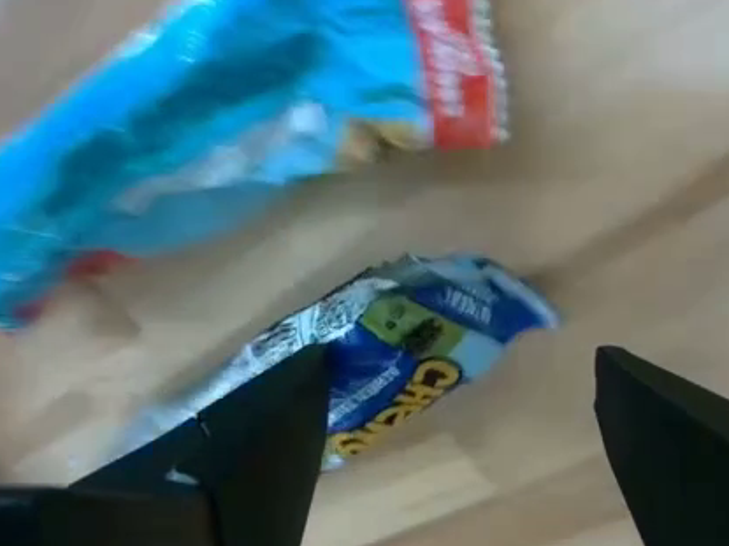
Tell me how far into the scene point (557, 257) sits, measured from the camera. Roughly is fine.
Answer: 11 cm.
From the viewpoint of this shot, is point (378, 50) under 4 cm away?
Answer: No.
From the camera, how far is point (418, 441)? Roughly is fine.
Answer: 14 cm.
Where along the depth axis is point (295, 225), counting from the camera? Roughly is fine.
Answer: 12 cm.
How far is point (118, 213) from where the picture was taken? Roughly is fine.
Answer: 11 cm.
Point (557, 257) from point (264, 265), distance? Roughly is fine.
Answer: 6 cm.
